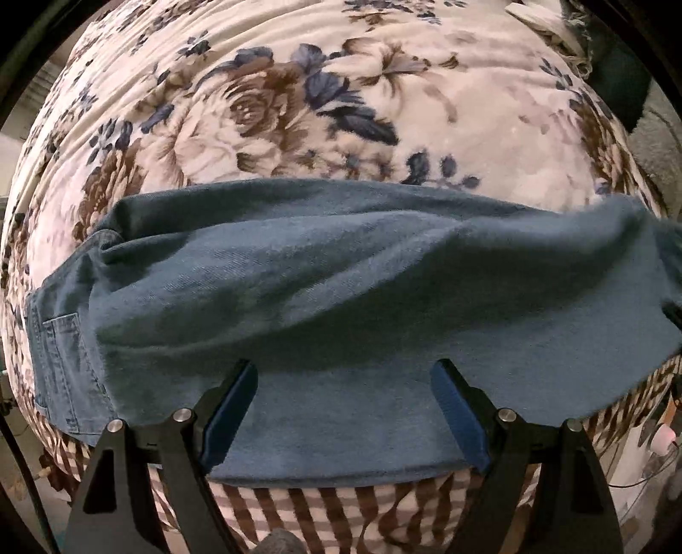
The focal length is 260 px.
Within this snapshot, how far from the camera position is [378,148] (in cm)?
19.2

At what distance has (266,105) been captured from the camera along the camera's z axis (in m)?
0.195

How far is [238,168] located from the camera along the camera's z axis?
0.188m

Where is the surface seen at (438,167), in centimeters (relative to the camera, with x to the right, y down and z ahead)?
(7.9, -10.0, 18.9)

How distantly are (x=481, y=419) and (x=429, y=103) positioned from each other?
0.811ft

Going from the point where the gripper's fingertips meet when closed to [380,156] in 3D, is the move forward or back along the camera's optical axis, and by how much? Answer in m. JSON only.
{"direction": "forward", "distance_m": 0.061}

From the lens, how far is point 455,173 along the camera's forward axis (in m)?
0.189

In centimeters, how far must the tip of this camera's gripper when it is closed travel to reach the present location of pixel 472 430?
7.6

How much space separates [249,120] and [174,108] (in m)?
0.109

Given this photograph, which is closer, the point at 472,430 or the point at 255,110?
the point at 472,430

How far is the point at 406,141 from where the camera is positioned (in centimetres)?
19.0

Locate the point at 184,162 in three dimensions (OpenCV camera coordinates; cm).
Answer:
(-14.4, -11.5, 18.5)

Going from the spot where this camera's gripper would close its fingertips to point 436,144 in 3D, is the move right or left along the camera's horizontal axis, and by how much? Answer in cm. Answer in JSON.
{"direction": "right", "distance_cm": 8.0}

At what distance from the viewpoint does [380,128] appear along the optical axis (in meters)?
0.191

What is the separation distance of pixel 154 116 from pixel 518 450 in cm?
38.5

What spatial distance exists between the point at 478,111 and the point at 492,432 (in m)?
0.265

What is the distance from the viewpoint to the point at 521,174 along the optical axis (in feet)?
0.609

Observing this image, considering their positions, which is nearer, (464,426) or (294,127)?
(464,426)

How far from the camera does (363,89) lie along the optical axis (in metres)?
0.193

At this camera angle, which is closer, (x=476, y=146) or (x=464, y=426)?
(x=464, y=426)

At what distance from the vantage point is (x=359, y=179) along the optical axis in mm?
191

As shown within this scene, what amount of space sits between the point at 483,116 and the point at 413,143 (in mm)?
89

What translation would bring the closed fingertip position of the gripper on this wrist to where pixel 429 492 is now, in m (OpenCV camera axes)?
(0.077, 0.146, 0.040)

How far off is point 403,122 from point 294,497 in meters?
0.342

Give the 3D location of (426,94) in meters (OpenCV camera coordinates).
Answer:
(0.079, -0.185, 0.188)
